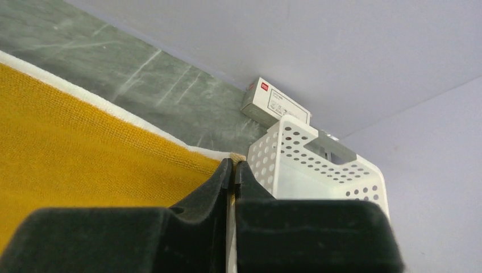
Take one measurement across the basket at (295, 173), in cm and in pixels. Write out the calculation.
Actual span ≈ 21.5 cm
Opposite edges: (254, 142), (387, 208)
Apparent span = √((387 − 254)² + (208 − 142)²) = 148 px
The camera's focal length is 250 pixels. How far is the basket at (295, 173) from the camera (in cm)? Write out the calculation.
Distance = focal length × actual span ÷ apparent span = 250 × 21.5 ÷ 148 = 36.3 cm
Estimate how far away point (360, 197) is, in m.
0.392
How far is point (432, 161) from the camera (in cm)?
35.4
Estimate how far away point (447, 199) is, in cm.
32.4
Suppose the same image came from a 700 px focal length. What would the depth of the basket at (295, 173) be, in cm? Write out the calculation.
Distance = focal length × actual span ÷ apparent span = 700 × 21.5 ÷ 148 = 101.7 cm
